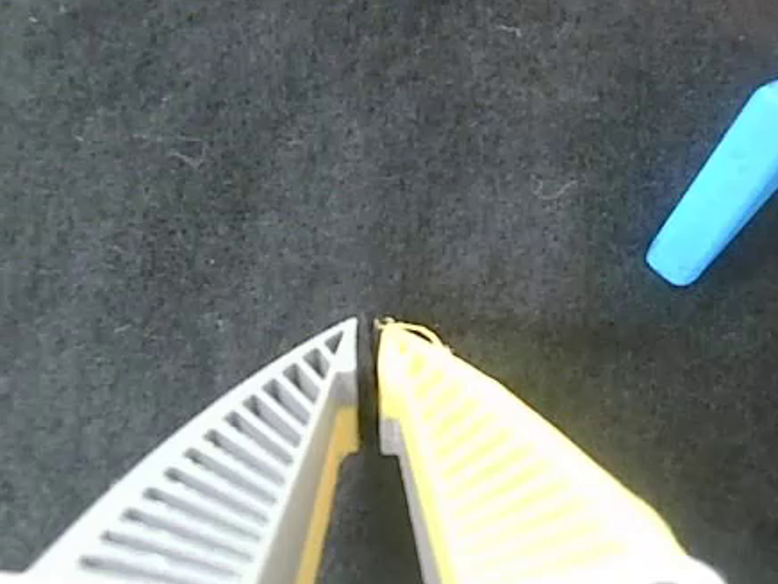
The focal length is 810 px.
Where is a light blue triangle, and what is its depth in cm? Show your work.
Location: (752, 170)
Edge pixels: (721, 141), (775, 190)
Size in the image = sqrt((775 - 721)**2 + (190 - 141)**2) = 73 px
Actual size ~ 1.2 cm
Depth = focal length * actual size / size in the image = 810 * 1.2 / 73 = 13.3 cm
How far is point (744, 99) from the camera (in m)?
0.137
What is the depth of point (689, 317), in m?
0.135
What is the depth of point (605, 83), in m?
0.140
